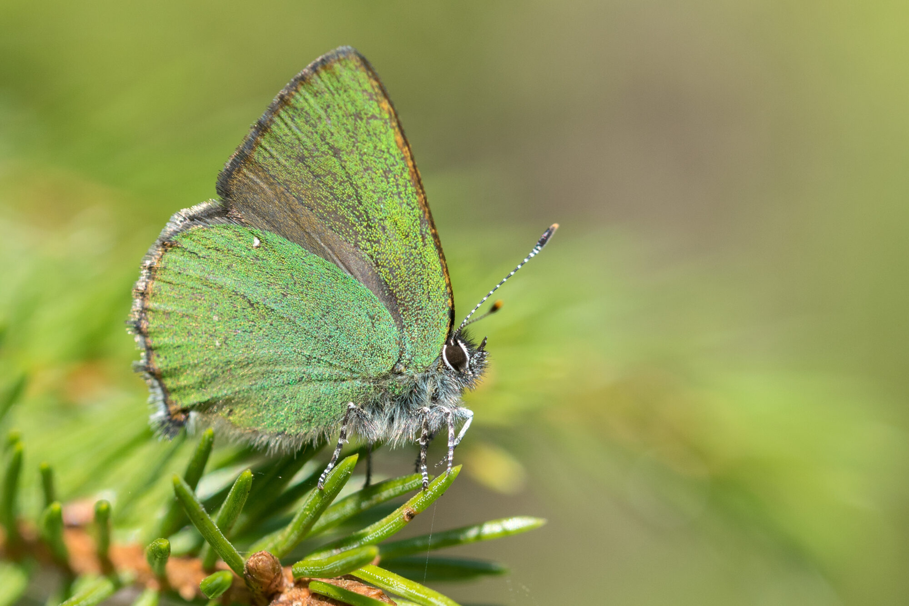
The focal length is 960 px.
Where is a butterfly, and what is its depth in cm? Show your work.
Location: (311, 283)
Edges: (285, 450), (343, 47)
Span in pixels = sqrt((343 - 285)^2 + (450 - 47)^2) = 407 px
Actual span: about 2.1 cm
Distance = focal length * actual span / span in pixels = 960 * 2.1 / 407 = 5.0 cm
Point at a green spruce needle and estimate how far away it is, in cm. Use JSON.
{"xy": [461, 536], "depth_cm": 3.7}
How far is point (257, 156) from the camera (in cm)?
4.8
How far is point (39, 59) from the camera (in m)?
0.06
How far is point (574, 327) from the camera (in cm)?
5.7
